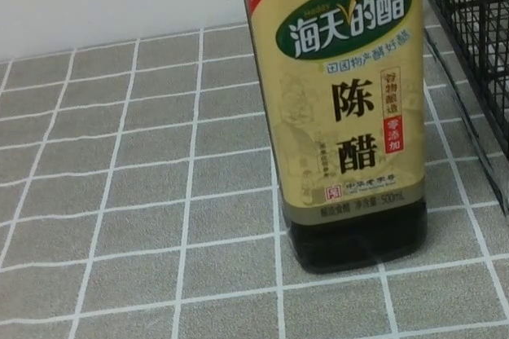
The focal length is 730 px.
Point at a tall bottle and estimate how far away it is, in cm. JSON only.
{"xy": [346, 122], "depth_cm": 28.7}
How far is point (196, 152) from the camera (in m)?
0.443
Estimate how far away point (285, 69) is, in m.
0.271
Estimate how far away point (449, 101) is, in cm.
44.7
